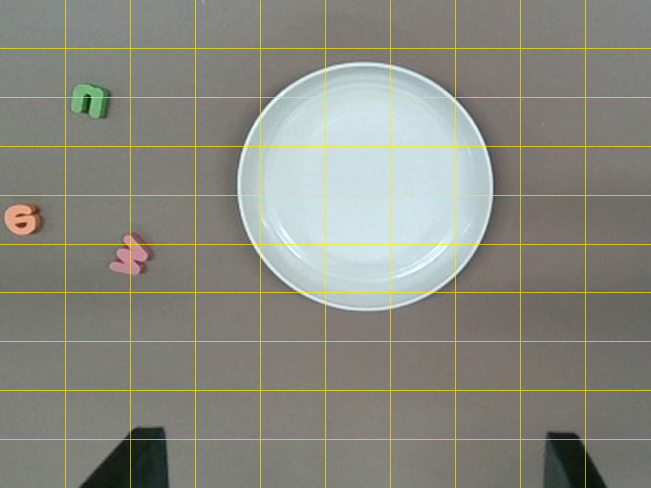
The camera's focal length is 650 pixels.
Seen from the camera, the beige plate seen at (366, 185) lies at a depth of 51.7 centimeters.
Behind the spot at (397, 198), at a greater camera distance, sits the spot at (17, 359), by 9.3 centimeters.
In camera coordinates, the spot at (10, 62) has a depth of 52.6 centimeters.
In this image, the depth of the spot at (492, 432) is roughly 57.7 centimeters.
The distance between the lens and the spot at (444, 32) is 47.7 centimeters.
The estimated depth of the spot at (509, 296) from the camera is 53.4 centimeters.
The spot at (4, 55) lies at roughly 52.5 centimeters from the camera.
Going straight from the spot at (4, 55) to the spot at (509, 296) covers 44.8 centimeters.
